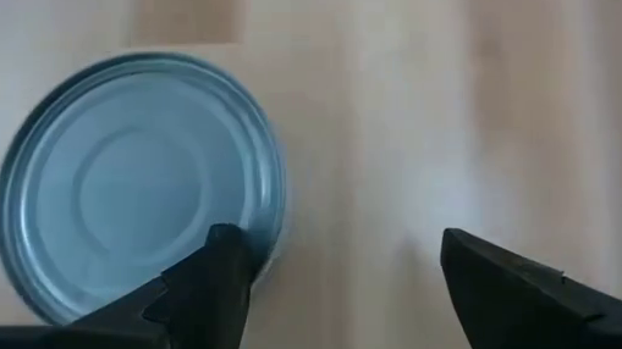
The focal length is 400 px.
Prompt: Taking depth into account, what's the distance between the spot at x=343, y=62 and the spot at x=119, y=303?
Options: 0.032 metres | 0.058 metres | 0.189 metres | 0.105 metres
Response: 0.105 metres

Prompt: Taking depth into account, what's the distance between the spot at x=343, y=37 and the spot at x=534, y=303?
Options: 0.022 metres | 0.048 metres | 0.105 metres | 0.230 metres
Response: 0.105 metres

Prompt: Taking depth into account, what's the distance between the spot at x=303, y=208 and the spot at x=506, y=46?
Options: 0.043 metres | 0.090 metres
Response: 0.090 metres

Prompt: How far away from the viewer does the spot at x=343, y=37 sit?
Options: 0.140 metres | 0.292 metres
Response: 0.140 metres

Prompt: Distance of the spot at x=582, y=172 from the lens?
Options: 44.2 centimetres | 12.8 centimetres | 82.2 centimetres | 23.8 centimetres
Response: 12.8 centimetres

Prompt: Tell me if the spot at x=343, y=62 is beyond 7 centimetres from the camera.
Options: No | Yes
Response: Yes

